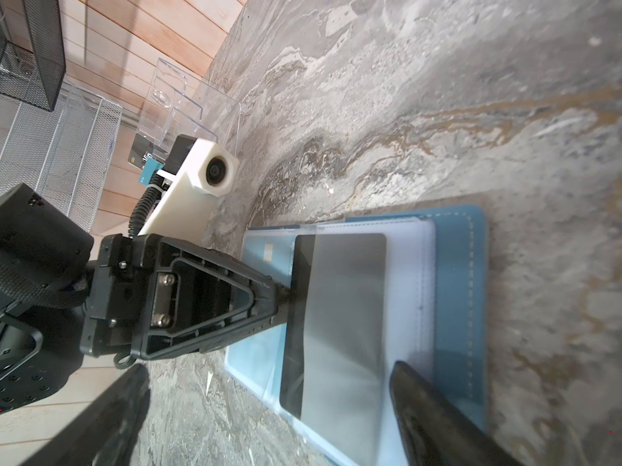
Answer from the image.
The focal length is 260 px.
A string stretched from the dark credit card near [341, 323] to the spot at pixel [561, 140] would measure 0.093 m.
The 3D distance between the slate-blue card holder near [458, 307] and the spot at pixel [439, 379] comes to 0.023 m.
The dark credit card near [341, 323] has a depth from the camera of 0.119 m.
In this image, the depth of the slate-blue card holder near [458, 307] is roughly 0.094 m.
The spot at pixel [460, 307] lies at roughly 0.094 m from the camera.
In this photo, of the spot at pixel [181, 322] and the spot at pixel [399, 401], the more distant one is the spot at pixel [181, 322].
